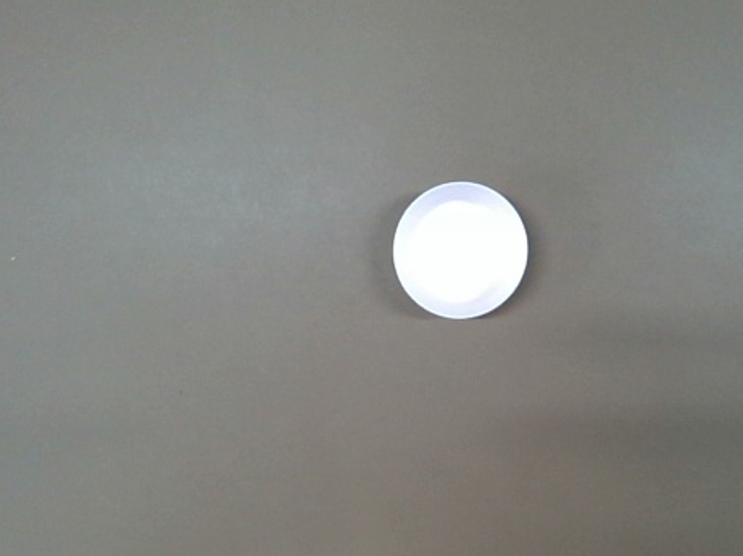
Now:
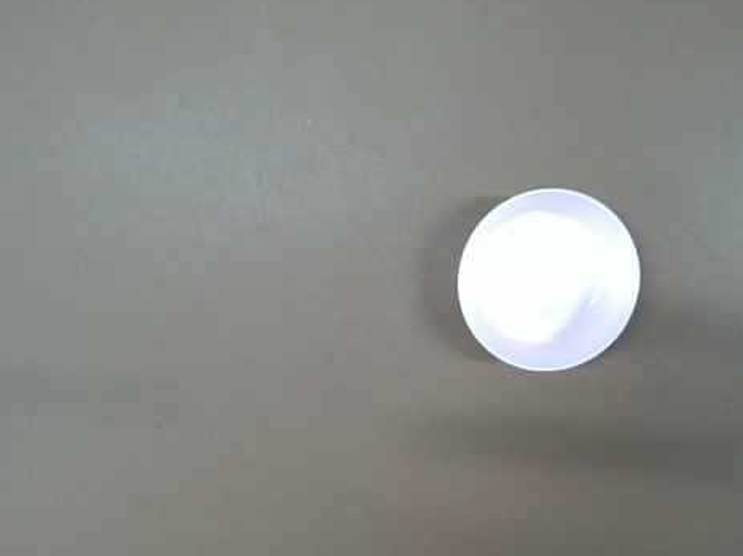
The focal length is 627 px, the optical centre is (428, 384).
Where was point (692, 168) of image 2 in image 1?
[566, 158]
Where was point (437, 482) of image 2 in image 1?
[398, 418]
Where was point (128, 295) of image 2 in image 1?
[151, 292]
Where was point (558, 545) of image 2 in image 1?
[498, 461]
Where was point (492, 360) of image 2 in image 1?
[431, 318]
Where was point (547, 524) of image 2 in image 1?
[487, 444]
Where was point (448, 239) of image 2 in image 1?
[389, 228]
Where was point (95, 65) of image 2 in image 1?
[117, 122]
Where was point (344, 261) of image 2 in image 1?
[311, 252]
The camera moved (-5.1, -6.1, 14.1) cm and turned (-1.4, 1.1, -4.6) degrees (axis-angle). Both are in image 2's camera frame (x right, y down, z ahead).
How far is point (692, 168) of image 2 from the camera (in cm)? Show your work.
Match in image 1: (566, 158)
Lens distortion: small
With the camera's turn undone = (566, 158) rotated by (1.4, -1.1, 4.6) degrees = (573, 153)
Parallax in x = 573 - 692 = -119 px
Pixels from centre = 573 - 428 = 145 px
Depth = (focal length · move right - pixels from centre · move ahead) / parallax = (627 · (-5.1) - 145 · 14.1) / (-119) = (-3197.7 - 2044.5) / (-119) = -5242.2 / (-119) = 44.1 cm
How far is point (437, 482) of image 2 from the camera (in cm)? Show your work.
Match in image 1: (398, 418)
Lens distortion: small
With the camera's turn undone = (398, 418) rotated by (1.4, -1.1, 4.6) degrees = (384, 400)
Parallax in y = 400 - 482 = -82 px
Pixels from centre = 400 - 384 = 16 px
Depth = (focal length · move down - pixels from centre · move ahead) / parallax = (627 · (-6.1) - 16 · 14.1) / (-82) = (-3824.7 - 225.6) / (-82) = -4050.3 / (-82) = 49.4 cm
